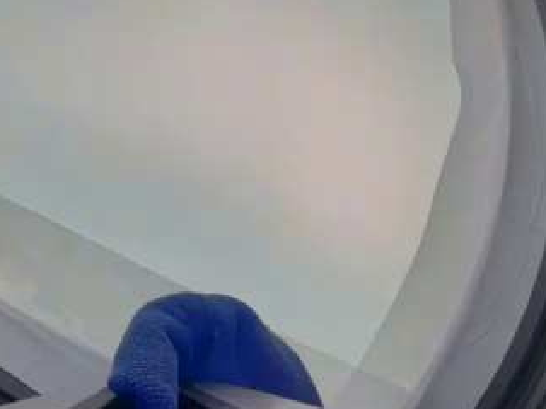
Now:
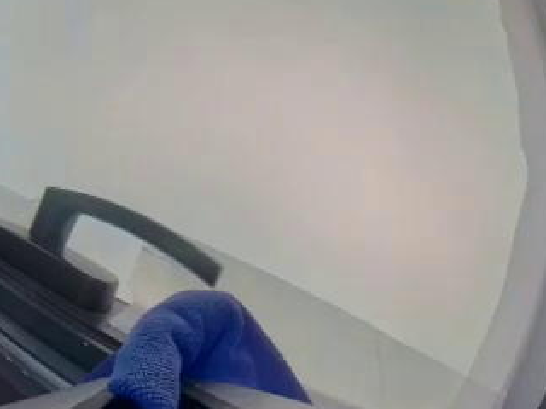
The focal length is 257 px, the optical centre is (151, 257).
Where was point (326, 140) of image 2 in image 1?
[126, 56]
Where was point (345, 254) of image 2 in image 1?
[144, 197]
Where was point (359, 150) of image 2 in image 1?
[170, 62]
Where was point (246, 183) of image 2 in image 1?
[32, 121]
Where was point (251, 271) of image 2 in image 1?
[37, 223]
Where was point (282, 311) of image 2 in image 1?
[72, 269]
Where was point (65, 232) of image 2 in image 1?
out of view
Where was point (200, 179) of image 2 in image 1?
out of view
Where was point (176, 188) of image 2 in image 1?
out of view
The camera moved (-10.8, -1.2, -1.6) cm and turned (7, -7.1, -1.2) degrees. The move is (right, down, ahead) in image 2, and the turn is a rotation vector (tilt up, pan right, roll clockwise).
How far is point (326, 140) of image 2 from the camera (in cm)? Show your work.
In image 1: (126, 56)
Lens distortion: too large to triangulate
Depth by eye ≈ 13.8 cm
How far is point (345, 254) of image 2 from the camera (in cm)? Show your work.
In image 1: (144, 197)
Lens distortion: too large to triangulate
Depth by eye ≈ 13.8 cm
